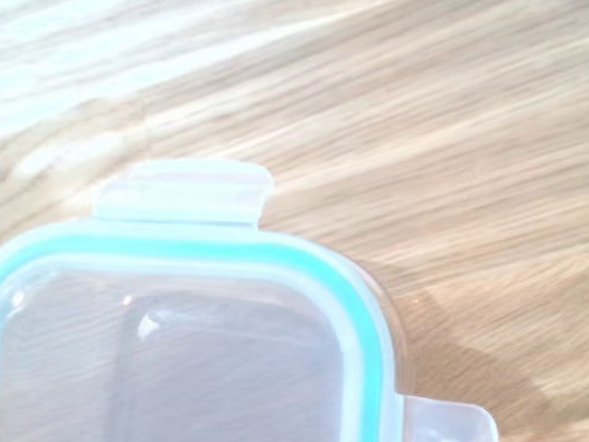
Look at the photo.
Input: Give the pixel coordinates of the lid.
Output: (x=165, y=374)
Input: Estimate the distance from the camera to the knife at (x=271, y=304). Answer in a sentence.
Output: I don't see any knife in this image.
